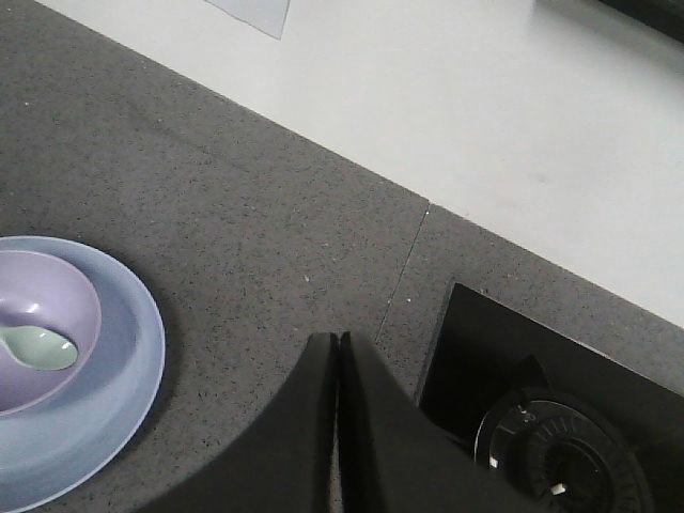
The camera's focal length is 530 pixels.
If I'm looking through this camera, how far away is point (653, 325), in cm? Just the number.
64.9

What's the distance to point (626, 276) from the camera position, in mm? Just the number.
636

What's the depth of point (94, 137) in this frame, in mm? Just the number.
571

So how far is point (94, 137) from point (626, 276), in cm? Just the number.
63.2

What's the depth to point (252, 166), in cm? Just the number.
61.3

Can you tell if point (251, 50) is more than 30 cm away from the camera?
yes

